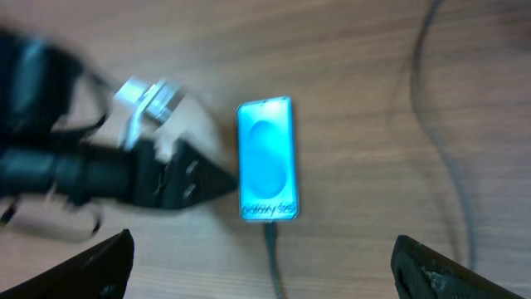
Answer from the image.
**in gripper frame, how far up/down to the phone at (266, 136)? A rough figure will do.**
0.05 metres down.

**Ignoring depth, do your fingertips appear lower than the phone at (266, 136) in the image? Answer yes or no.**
Yes.

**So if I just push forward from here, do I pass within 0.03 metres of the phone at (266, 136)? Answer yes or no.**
No.

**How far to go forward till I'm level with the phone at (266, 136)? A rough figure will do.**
Approx. 0.24 metres.

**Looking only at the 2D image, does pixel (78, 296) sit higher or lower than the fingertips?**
Lower.

